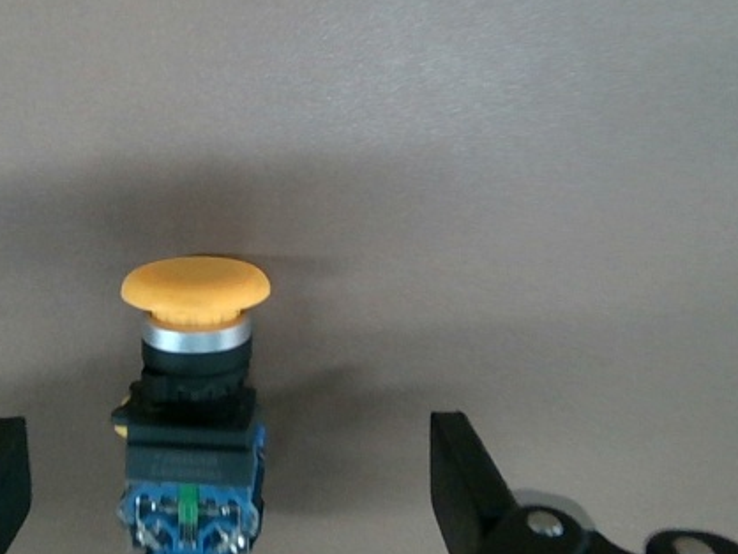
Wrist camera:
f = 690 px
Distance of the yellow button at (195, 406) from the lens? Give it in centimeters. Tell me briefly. 18.2 centimeters.
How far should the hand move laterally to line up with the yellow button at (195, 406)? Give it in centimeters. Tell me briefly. About 1.0 centimeters left.
